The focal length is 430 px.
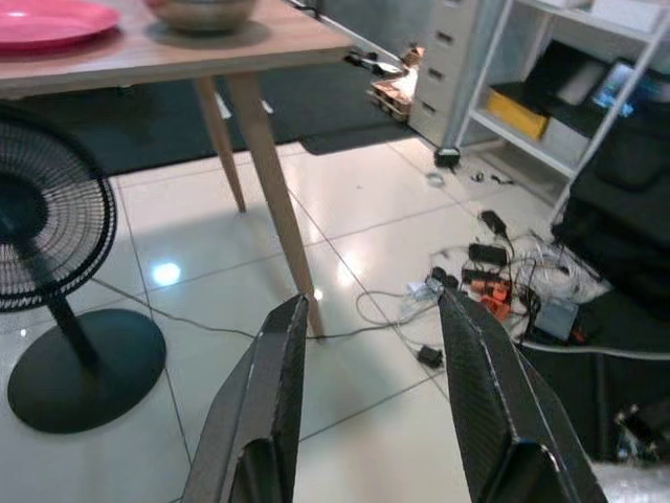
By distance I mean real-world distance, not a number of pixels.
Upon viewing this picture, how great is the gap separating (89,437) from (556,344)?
113.9cm

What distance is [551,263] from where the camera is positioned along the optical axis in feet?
4.50

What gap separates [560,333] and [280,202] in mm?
823

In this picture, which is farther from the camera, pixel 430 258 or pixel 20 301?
pixel 430 258

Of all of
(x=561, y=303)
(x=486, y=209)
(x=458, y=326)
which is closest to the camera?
(x=458, y=326)

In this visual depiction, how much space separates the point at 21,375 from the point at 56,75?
816 millimetres

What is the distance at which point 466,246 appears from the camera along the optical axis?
1431 mm

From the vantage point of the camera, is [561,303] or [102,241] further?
[561,303]

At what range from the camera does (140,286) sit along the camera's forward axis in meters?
1.22

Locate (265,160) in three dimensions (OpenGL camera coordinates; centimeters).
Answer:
(-12.7, 15.7, -75.6)

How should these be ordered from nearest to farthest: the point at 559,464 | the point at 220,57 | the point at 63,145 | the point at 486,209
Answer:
the point at 559,464 → the point at 220,57 → the point at 63,145 → the point at 486,209

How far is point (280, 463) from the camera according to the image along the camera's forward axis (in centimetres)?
7.0

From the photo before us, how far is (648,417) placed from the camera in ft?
3.06

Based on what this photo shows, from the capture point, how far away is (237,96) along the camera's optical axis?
659mm

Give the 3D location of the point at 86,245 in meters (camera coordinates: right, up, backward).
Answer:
(-0.464, 0.007, -0.788)

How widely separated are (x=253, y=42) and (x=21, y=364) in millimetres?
941

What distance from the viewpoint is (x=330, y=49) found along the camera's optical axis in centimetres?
59.0

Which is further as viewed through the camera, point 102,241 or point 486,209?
point 486,209

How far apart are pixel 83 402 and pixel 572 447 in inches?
43.52

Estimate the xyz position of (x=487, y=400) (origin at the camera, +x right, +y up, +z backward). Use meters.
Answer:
(0.027, -0.027, -0.076)

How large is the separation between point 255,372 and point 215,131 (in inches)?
48.01

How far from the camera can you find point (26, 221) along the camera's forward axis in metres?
0.74

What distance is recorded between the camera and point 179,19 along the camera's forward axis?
1.874 feet
